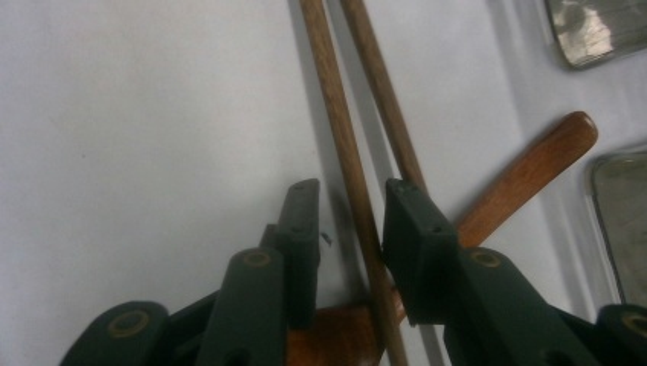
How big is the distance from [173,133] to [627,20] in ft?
0.498

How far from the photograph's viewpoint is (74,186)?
10.1cm

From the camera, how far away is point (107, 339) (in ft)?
0.166

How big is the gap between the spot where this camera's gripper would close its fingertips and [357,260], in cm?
2.2

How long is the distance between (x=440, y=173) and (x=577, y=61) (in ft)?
0.230

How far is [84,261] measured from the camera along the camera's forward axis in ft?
0.334

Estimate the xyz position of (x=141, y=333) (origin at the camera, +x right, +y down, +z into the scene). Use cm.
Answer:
(-2.9, 2.4, 5.2)

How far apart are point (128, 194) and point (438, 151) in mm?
108

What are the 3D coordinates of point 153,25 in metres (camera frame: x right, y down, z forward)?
(-0.054, -0.051, 0.106)

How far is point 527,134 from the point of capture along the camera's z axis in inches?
5.20

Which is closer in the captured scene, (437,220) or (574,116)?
(437,220)

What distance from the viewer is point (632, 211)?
0.122 meters

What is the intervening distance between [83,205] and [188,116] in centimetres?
4.2

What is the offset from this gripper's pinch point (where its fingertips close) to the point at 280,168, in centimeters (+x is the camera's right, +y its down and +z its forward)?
(-2.4, -1.2, 0.1)

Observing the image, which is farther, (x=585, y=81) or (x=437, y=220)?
(x=585, y=81)

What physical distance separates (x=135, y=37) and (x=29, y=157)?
4.8cm

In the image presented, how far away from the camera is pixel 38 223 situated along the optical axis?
9.9 cm

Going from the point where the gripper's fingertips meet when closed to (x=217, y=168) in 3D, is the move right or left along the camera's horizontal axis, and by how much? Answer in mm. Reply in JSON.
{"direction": "left", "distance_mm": 44}

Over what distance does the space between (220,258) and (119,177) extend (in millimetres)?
41

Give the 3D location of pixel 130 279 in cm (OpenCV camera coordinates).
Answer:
(-6.1, 3.1, 10.4)

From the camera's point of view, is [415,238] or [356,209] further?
[356,209]

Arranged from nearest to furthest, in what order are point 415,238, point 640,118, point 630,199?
1. point 415,238
2. point 630,199
3. point 640,118

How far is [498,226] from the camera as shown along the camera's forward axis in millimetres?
121

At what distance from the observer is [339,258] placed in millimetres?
117

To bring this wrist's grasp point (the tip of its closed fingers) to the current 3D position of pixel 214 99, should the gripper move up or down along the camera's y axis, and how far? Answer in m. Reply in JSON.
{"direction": "up", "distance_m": 0.034}

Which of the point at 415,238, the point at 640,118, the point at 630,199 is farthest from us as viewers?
the point at 640,118

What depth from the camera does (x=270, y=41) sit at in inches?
4.44
